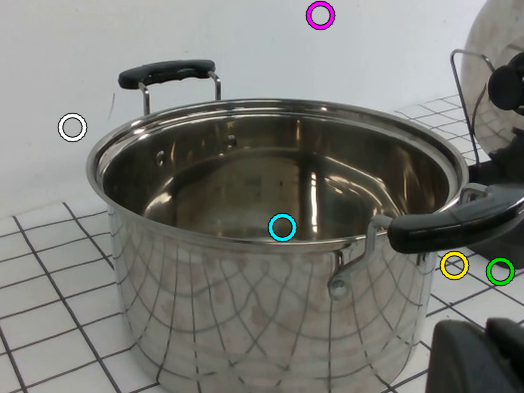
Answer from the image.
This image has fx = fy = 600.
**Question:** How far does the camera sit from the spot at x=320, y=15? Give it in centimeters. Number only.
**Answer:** 70.9

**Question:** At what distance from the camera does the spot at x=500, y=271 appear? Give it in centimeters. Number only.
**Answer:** 51.3

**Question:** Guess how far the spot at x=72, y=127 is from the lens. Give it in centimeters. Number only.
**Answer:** 55.6

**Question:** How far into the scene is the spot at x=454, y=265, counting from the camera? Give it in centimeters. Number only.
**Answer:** 51.8

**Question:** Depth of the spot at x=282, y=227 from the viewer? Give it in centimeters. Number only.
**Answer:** 48.1

